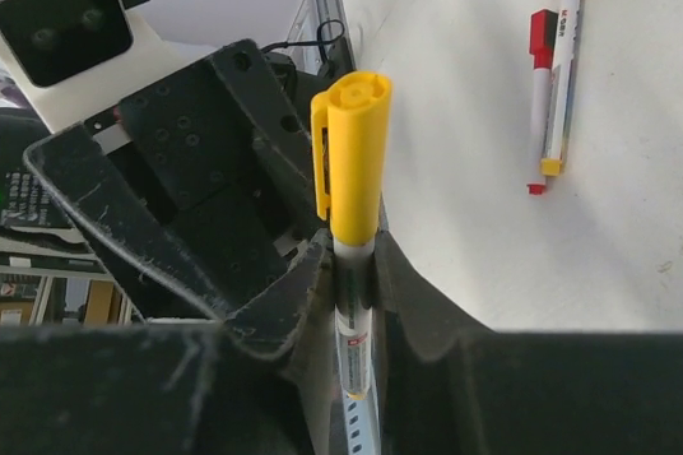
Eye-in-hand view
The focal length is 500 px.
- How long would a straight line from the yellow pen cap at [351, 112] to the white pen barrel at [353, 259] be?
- Somewhere around 4.6 centimeters.
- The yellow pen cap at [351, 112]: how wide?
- 1.4 centimeters or so.
